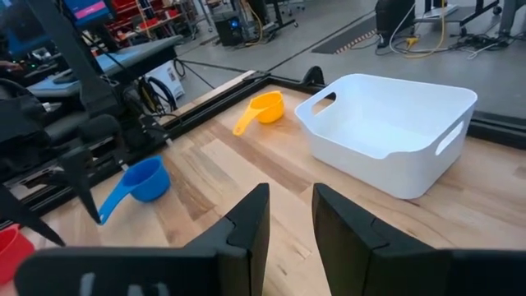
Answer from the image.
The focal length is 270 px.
Prompt: Which side of the blue handle is its near side to the gripper, right or left, as the camera sees it?
a. left b. right
Response: b

Prompt: Which way should the white basket at pixel [386, 134] slide to reach the farther side edge of the photo, left or right?
a. left b. right
Response: a

